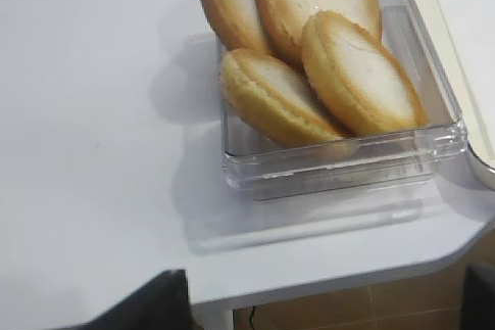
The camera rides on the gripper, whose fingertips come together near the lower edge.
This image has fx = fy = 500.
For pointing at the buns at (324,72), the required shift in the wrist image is up.
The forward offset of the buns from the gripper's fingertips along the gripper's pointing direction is 18.5 cm.
